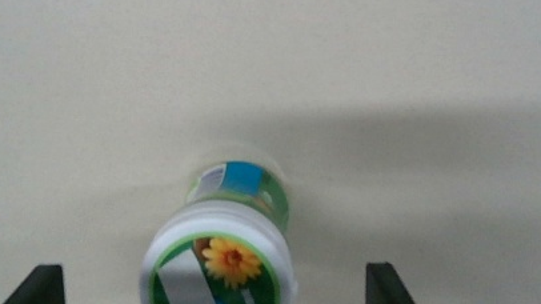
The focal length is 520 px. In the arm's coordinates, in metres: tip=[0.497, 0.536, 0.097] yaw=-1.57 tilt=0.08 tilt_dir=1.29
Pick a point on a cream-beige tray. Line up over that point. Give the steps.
Cream-beige tray: pixel (457, 26)
Going straight down, the gripper lands at: (226, 241)
Error right in the picture ≈ 0.101 m
Error up in the picture ≈ 0.072 m
Picture right, in the arm's axes = (cos(yaw), sin(yaw)) = (cos(-1.57), sin(-1.57)) = (0.001, -1.000)
Picture up, in the arm's axes = (-sin(yaw), cos(yaw)) = (1.000, 0.001)
Move = error right × picture right + error up × picture up = 0.101 × (0.001, -1.000) + 0.072 × (1.000, 0.001) = (0.072, -0.101) m
Target = tip + move = (0.497, 0.536) + (0.072, -0.101) = (0.569, 0.435) m
Distance to move = √(0.072² + (-0.101)²) = 0.124 m
Lined up before moving (within 0.02 m)? 0.124 ≥ 0.02, so no
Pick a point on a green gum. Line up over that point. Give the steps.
Green gum: pixel (217, 271)
Going straight down, the gripper lands at: (226, 241)
Error right in the picture ≈ -0.003 m
Error up in the picture ≈ -0.011 m
Picture right, in the arm's axes = (cos(yaw), sin(yaw)) = (cos(-1.57), sin(-1.57)) = (0.001, -1.000)
Picture up, in the arm's axes = (-sin(yaw), cos(yaw)) = (1.000, 0.001)
Move = error right × picture right + error up × picture up = -0.003 × (0.001, -1.000) + (-0.011) × (1.000, 0.001) = (-0.011, 0.003) m
Target = tip + move = (0.497, 0.536) + (-0.011, 0.003) = (0.486, 0.539) m
Distance to move = √((-0.011)² + 0.003²) = 0.011 m
Lined up before moving (within 0.02 m)? 0.011 < 0.02, so yes
